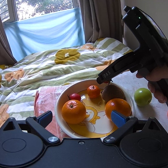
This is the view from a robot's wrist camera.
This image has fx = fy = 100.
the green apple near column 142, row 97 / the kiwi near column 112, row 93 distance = 8 centimetres
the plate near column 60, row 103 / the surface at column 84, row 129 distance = 9 centimetres
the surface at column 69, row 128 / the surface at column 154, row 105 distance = 26 centimetres
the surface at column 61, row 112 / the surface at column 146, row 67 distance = 20 centimetres
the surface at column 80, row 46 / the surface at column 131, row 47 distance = 77 centimetres
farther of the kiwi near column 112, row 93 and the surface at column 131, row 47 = the surface at column 131, row 47
